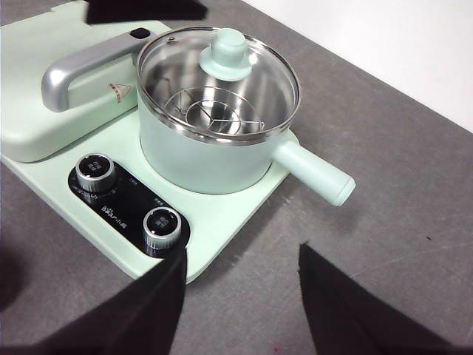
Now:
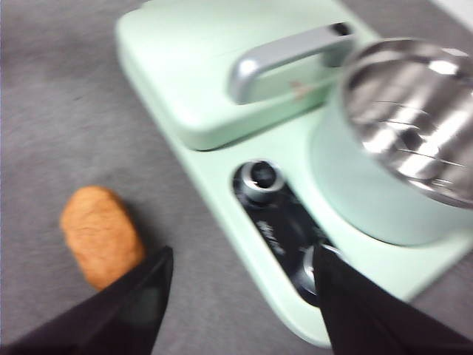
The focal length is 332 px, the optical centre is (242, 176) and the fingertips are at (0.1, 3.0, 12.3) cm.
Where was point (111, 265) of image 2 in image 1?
out of view
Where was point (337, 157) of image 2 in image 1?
[155, 136]
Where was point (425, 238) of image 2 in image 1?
[247, 182]
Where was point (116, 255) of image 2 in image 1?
out of view
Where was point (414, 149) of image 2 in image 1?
[226, 118]
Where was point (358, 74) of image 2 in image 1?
[155, 68]
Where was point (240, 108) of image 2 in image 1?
[61, 114]
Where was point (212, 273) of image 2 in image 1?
[74, 270]
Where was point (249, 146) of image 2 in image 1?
[82, 147]
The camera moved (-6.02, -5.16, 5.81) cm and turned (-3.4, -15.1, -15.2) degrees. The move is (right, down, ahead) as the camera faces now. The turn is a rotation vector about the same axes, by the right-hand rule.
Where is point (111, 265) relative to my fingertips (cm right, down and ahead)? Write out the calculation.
Same point in image 1: out of view, so can't triangulate
Estimated depth ~ 25.3 cm
Right of the camera = (x - centre x) * depth / focal length = (111 - 242) * 25.3 / 332 = -10.0 cm
Down from the camera = (y - centre y) * depth / focal length = (265 - 176) * 25.3 / 332 = 6.8 cm
From the fingertips = (right, down, depth) - fingertips = (-10.0, 6.8, 25.3) - (0.1, 3.0, 12.3) = (-10.1, 3.8, 13.0) cm
Between the fingers? no
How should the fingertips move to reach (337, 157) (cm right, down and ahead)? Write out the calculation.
Same point in image 1: (155, 136)
Lens distortion: small
With the camera's turn undone = (155, 136) rotated by (3.4, 15.1, 15.2) degrees = (259, 108)
Shift in x = 259 - 337 = -78 px
Pixels from centre = 259 - 242 = 17 px
Depth = (focal length * move right - pixels from centre * move ahead) / shift = (332 * (-6.02) - 17 * 5.81) / (-78) = (-1998.64 - 98.77) / (-78) = -2097.41 / (-78) = 26.9 cm
Right of the camera = (x - centre x) * depth / focal length = (337 - 242) * 26.9 / 332 = 7.7 cm
Down from the camera = (y - centre y) * depth / focal length = (157 - 176) * 26.9 / 332 = -1.5 cm
From the fingertips = (right, down, depth) - fingertips = (7.7, -1.5, 26.9) - (0.1, 3.0, 12.3) = (7.6, -4.5, 14.6) cm
Between the fingers? no
